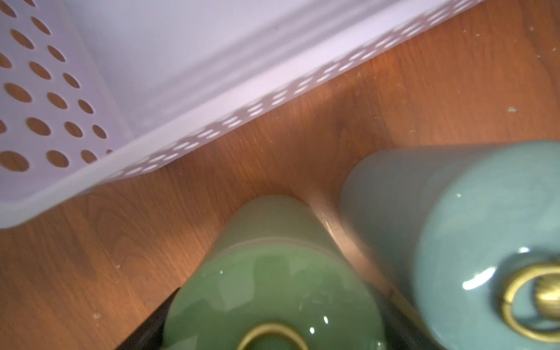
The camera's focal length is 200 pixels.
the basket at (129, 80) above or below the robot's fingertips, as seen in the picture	Above.
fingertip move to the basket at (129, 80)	10.2 cm left, 8.4 cm up, 8.9 cm forward.
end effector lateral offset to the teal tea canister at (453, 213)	5.7 cm right.
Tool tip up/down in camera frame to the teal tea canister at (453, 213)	Up.
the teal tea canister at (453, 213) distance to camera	6.2 cm.
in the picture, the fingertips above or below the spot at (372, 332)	Above.
